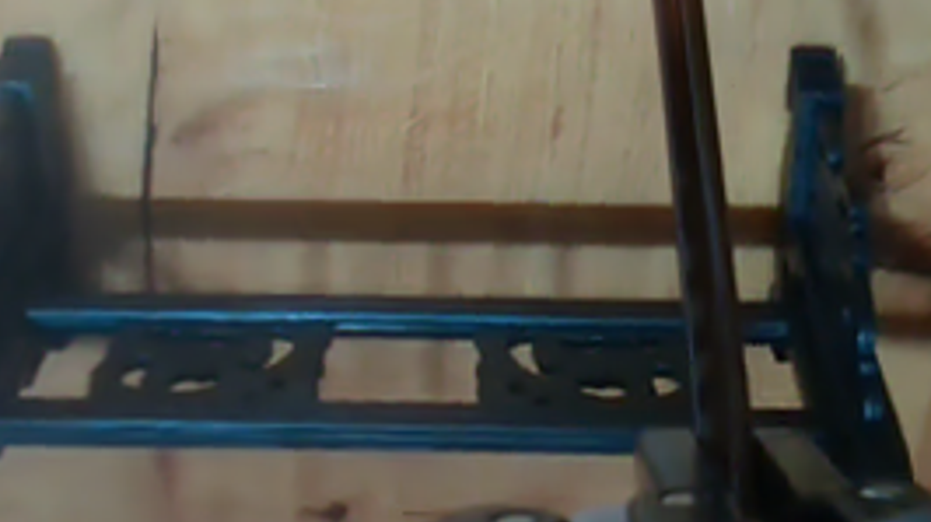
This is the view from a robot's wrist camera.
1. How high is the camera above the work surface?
The camera is at 43.9 cm.
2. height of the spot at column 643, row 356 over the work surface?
It's 8.8 cm up.
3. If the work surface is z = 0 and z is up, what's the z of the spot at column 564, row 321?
Its height is 7.6 cm.
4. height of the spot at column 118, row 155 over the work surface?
Its height is 0.0 cm.
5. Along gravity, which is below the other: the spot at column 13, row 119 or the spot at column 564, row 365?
The spot at column 13, row 119 is lower.
